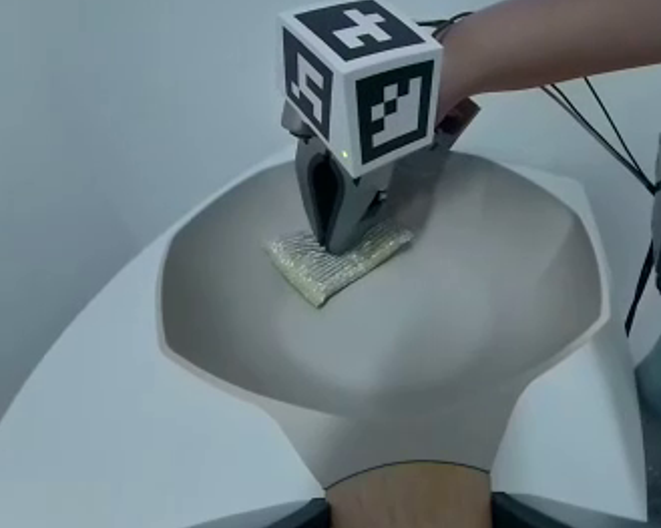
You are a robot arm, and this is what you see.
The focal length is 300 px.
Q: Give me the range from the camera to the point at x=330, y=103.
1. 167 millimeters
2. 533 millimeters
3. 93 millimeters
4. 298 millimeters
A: 1. 167 millimeters
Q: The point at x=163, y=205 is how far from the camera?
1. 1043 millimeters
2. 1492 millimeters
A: 1. 1043 millimeters
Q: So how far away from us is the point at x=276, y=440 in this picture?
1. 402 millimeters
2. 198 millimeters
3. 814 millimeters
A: 2. 198 millimeters
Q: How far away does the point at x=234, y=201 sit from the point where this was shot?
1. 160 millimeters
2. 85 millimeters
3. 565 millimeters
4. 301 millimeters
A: 4. 301 millimeters
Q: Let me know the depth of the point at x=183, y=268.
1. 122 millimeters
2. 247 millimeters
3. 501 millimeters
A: 2. 247 millimeters
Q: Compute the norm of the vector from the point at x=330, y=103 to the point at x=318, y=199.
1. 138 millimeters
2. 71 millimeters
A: 1. 138 millimeters
